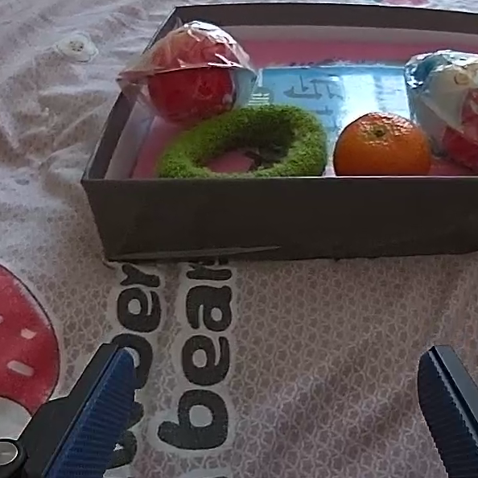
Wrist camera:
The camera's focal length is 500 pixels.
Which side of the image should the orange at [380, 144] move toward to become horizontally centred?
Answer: left
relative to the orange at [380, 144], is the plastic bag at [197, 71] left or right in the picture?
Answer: left
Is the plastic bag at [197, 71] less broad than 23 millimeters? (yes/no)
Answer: no
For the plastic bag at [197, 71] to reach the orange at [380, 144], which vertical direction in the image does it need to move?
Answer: down
